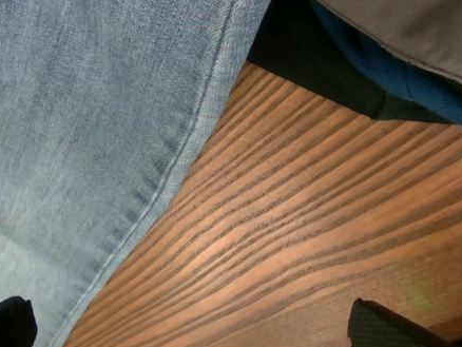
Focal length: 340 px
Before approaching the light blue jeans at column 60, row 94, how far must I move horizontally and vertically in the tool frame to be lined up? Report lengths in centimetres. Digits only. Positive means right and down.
(-6.9, -4.2)
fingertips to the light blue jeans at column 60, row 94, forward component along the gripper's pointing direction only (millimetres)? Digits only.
109
